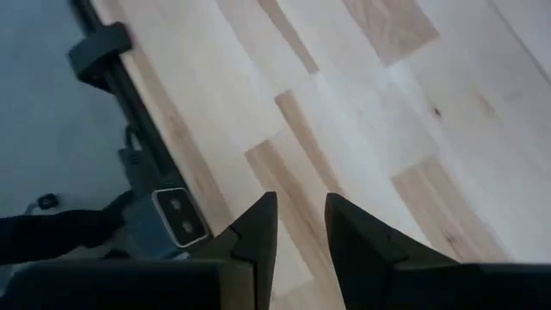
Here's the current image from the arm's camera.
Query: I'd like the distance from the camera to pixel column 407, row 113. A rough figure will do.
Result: 21cm
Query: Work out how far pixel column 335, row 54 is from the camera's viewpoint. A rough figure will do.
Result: 22cm
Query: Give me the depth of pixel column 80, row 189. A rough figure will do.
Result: 115cm
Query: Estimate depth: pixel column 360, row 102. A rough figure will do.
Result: 21cm
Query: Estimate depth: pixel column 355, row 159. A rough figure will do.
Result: 21cm
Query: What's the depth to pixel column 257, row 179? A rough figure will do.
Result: 22cm
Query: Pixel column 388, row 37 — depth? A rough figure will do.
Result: 22cm
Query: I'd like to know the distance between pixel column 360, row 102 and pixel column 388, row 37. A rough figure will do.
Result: 6cm
